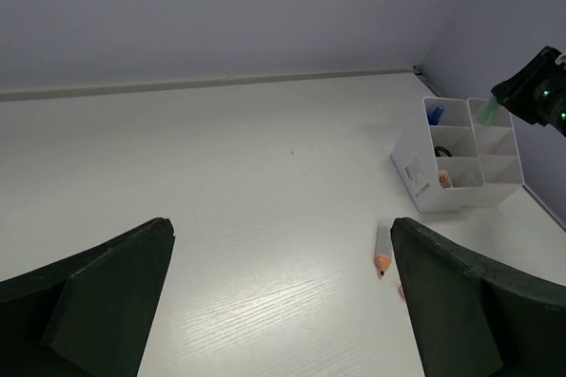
How far forward along the gripper's pointing direction does the orange-tipped marker @ <382, 259> sit relative to the gripper's fingertips?
Answer:
about 0.172 meters
Which way should I jog the tool to line it up with the orange-tipped marker @ <382, 259>, left or right?
Answer:
right
